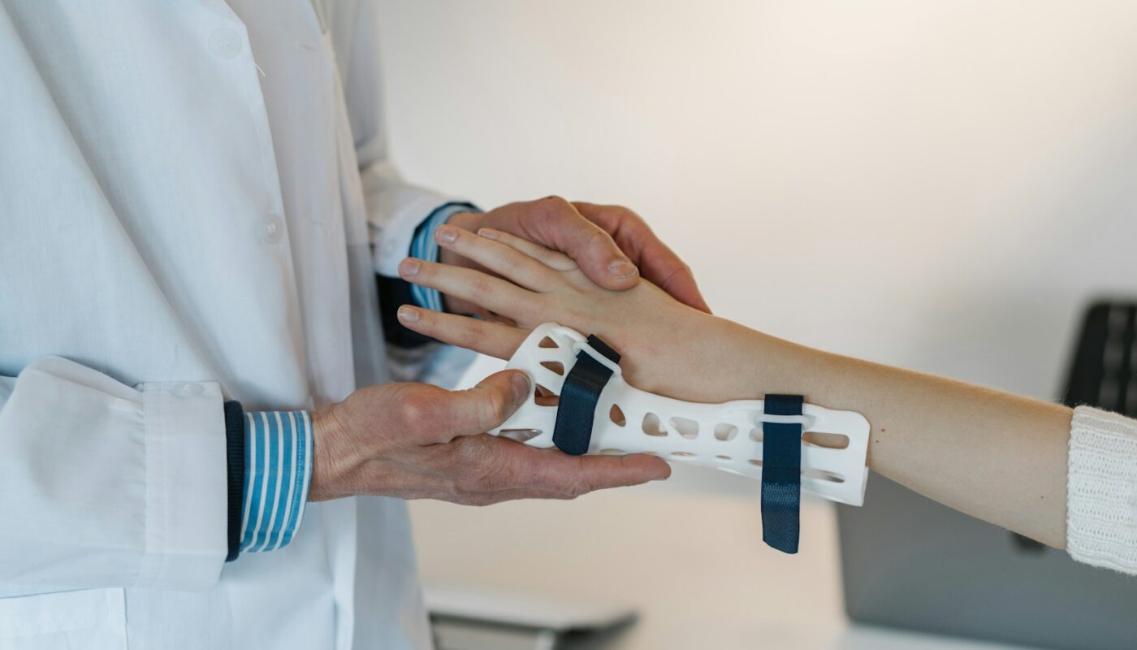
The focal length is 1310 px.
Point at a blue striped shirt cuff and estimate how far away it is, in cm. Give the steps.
Pixel: (274, 477)
Edge pixels: (265, 550), (283, 411)
Apparent size = sqrt((283 - 265)^2 + (550 - 411)^2) = 140 px
Real size ≈ 7.3 cm
Depth = focal length * real size / apparent size = 1310 * 7.3 / 140 = 68.3 cm
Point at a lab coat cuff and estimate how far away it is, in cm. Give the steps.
Pixel: (184, 484)
Edge pixels: (182, 382), (184, 587)
Apparent size = sqrt((184 - 182)^2 + (587 - 382)^2) = 205 px
Real size ≈ 10.2 cm
Depth = focal length * real size / apparent size = 1310 * 10.2 / 205 = 65.2 cm
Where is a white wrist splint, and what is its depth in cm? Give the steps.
Pixel: (685, 422)
Edge pixels: (511, 368), (866, 467)
Apparent size = sqrt((866 - 511)^2 + (467 - 368)^2) = 369 px
Real size ≈ 21.9 cm
Depth = focal length * real size / apparent size = 1310 * 21.9 / 369 = 77.7 cm
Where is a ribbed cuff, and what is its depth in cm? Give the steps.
Pixel: (235, 474)
Edge pixels: (235, 402), (235, 559)
Apparent size = 559 - 402 = 157 px
Real size ≈ 8.0 cm
Depth = focal length * real size / apparent size = 1310 * 8.0 / 157 = 66.8 cm
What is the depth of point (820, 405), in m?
0.775
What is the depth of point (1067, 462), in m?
0.723
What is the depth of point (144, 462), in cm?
64.3
